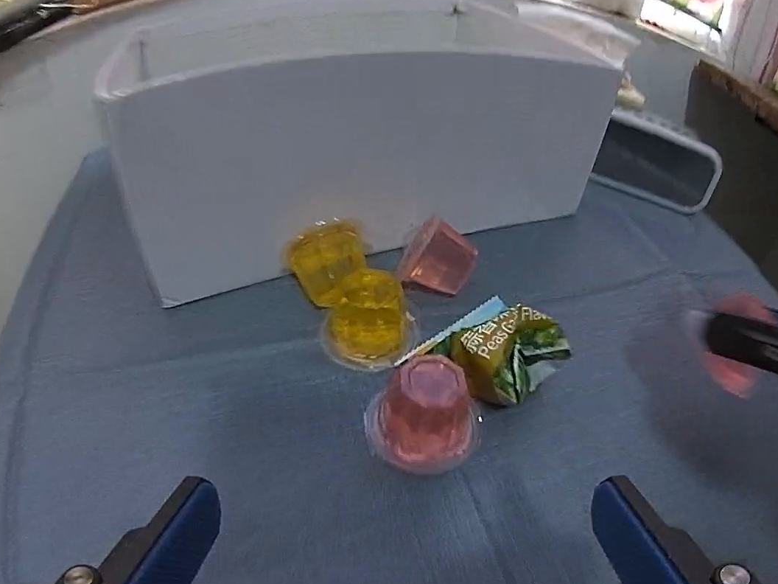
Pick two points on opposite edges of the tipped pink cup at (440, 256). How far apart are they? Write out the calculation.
Physical size ≈ 3.5 cm
Opposite edges: (420, 290), (457, 231)
Size in pixels = √((457 − 420)² + (290 − 231)²) = 70 px
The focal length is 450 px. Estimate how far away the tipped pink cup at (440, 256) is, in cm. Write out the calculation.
Distance = focal length × physical size ÷ size in pixels = 450 × 3.5 ÷ 70 = 22.5 cm
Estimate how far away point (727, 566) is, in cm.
6.5
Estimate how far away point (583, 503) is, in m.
0.17
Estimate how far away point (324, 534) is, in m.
0.16
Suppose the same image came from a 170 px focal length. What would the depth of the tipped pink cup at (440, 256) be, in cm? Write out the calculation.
Distance = focal length × physical size ÷ size in pixels = 170 × 3.5 ÷ 70 = 8.5 cm
